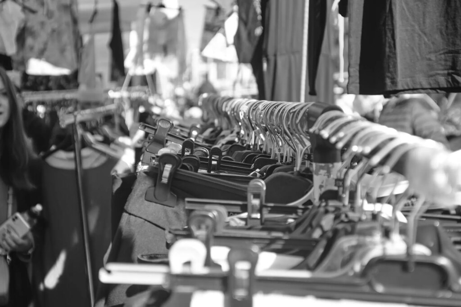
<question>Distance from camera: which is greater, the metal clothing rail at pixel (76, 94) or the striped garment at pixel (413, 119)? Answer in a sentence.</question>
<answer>Measured from the camera, the farther of the metal clothing rail at pixel (76, 94) and the striped garment at pixel (413, 119) is the metal clothing rail.</answer>
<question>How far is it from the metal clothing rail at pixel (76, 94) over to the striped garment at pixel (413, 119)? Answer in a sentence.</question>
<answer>The estimated distance from the striped garment at pixel (413, 119) to the metal clothing rail at pixel (76, 94) is 224cm.</answer>
